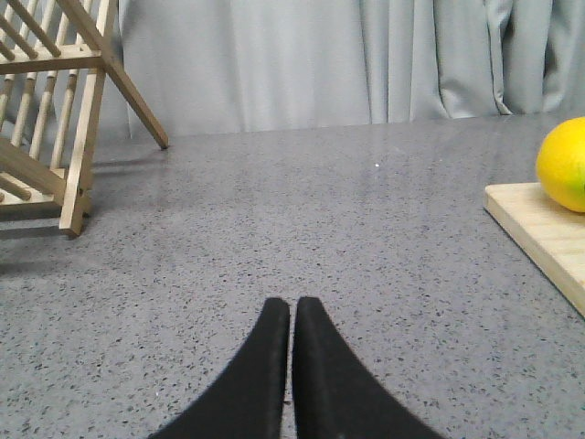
What direction, left or right, puts the gripper in line with the wooden board at (549, 232)? Answer in JSON. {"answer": "right"}
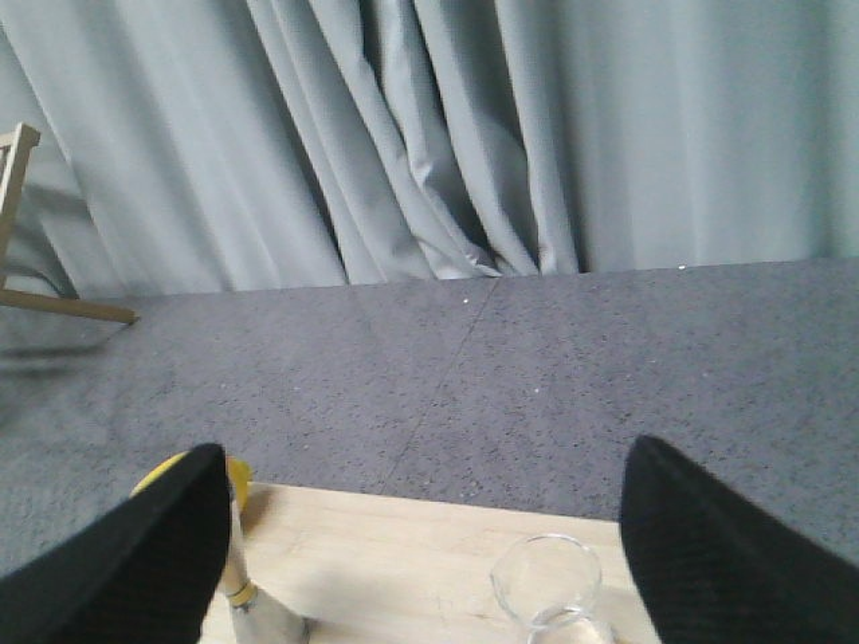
What direction, left or right, puts the gripper in line with the wooden board at (383, 569)? Answer in JSON. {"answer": "left"}
